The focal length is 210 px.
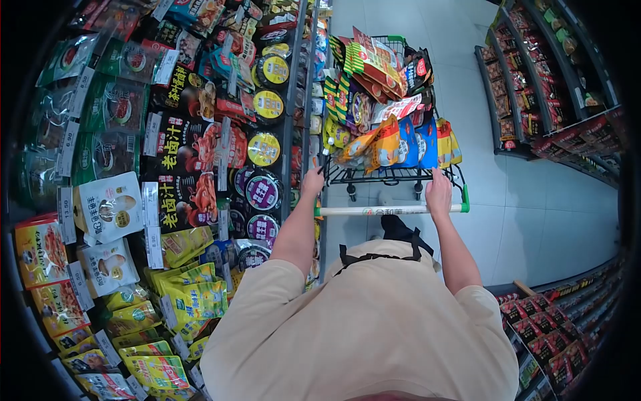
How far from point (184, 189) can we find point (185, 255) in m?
0.218

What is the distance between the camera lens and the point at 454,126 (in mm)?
1347

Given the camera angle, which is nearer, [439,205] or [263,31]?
[439,205]

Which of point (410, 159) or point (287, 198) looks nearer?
point (410, 159)

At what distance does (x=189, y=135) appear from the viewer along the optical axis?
1.596 ft

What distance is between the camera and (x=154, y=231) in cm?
34.4

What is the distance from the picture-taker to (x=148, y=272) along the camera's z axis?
43.8 cm

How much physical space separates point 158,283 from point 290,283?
0.443 metres

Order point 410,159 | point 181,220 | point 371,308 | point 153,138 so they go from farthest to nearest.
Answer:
point 410,159, point 181,220, point 153,138, point 371,308

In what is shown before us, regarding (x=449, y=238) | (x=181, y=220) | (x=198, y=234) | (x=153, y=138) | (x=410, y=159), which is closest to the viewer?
(x=153, y=138)

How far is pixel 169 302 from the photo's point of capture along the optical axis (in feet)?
1.221

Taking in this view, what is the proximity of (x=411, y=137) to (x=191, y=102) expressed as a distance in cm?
71.3

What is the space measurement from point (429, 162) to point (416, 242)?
0.266 metres

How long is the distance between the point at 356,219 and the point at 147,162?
1.394 m

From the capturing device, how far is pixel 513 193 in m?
1.230

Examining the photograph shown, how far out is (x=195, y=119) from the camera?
498mm

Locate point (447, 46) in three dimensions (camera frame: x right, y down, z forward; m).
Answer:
(1.125, -1.379, 1.188)

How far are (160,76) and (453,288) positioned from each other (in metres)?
0.815

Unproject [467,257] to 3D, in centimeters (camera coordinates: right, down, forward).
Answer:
(32.4, 12.8, 35.8)

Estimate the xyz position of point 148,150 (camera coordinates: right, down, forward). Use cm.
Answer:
(-38.8, -11.2, 32.7)

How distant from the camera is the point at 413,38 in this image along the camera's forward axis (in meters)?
1.311

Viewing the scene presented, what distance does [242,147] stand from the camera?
856 mm
